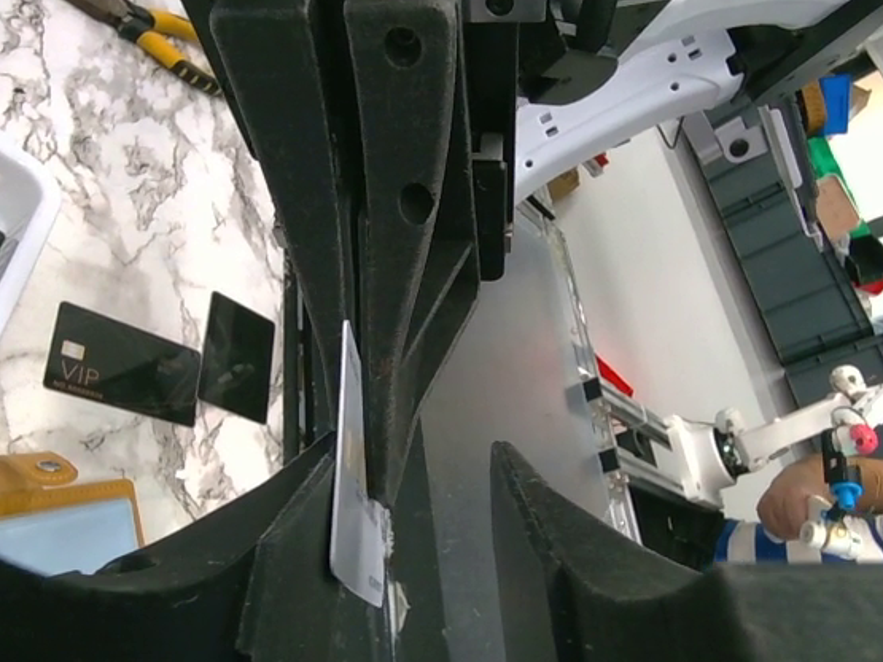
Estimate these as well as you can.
Starting above the black card at (x=105, y=362), does the gripper need to move left in the image to reach the silvery-white credit card at (x=360, y=537)? Return JSON.
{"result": "no"}
If a flash went off at the camera, which object would its light reach first, the black card at (x=105, y=362) or the silvery-white credit card at (x=360, y=537)? Return JSON.
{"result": "the silvery-white credit card"}
If the robot visits the silvery-white credit card at (x=360, y=537) first and then the black card at (x=105, y=362), which way does it travel between them, right or left? Return JSON.
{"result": "left"}
Suppose a sound pulse were emitted from the camera. Which would it hit sooner, the black card at (x=105, y=362) or the silvery-white credit card at (x=360, y=537)? Return JSON.
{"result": "the silvery-white credit card"}
